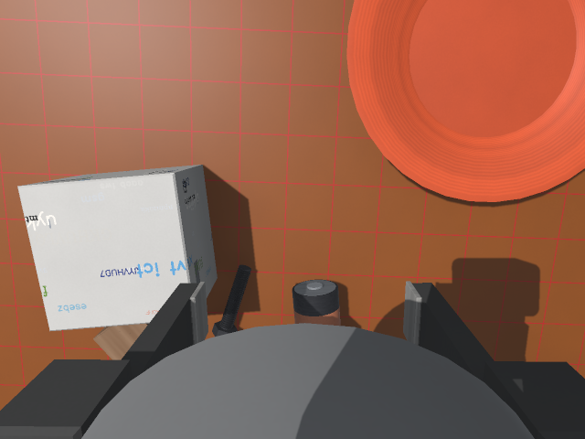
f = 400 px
1. distance camera the plate at pixel (473,91)
I'd estimate 211mm.
2. Which is the more distant of the bolt at pixel (233,303) and the box at pixel (118,243)?
Looks like the bolt.
3. How much is the distance from the plate at pixel (473,91) to the spot at pixel (493,301)?
Straight line: 123mm.
4. The battery at pixel (316,303) or the spot at pixel (58,212): which one is nearer the camera?
The spot at pixel (58,212) is closer to the camera.
5. By what amount is the spot at pixel (500,55) deeper than the spot at pixel (106,209)?
38mm more distance.
6. How far from the camera would you say the spot at pixel (493,301) is?
I'd estimate 239mm.
7. What's the distance between the box at pixel (118,243) and the spot at pixel (106,209)?
Around 15mm, point to point.
8. Say the depth of the spot at pixel (310,50).
Approximately 210mm.
